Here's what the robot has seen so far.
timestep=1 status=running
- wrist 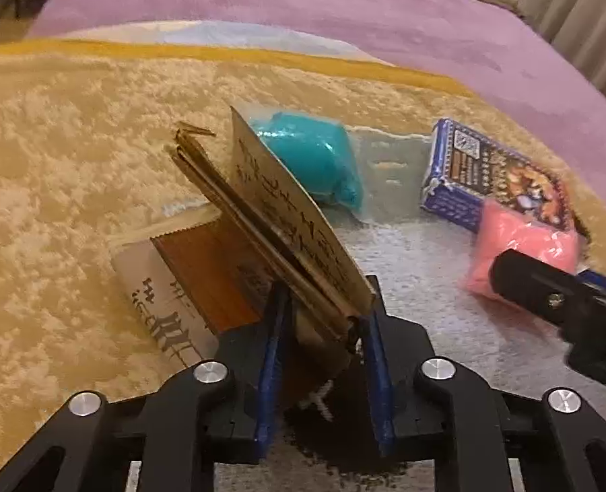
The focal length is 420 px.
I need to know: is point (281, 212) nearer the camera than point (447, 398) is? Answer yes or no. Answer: no
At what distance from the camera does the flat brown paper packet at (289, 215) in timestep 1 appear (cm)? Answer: roughly 11.3 cm
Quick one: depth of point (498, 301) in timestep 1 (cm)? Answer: roughly 17.1 cm
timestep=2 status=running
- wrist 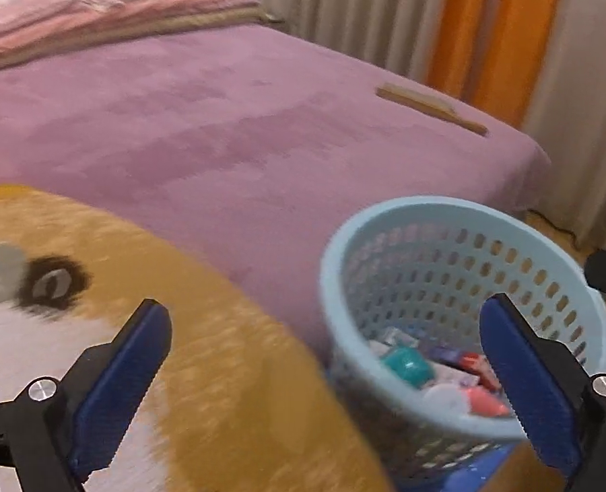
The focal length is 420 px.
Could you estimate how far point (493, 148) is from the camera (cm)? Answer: roughly 93.7 cm
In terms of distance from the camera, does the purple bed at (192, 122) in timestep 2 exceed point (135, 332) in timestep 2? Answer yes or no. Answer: yes
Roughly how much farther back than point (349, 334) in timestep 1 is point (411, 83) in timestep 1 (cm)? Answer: roughly 14.1 cm
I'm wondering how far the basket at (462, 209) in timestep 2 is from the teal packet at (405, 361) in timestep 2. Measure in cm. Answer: roughly 17.3 cm
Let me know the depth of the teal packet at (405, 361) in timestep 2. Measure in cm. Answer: roughly 30.8 cm
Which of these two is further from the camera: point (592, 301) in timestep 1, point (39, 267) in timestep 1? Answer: point (39, 267) in timestep 1
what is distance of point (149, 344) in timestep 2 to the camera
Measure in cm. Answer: roughly 10.4 cm
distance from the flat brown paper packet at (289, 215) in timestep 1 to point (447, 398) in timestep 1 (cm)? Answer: roughly 6.4 cm
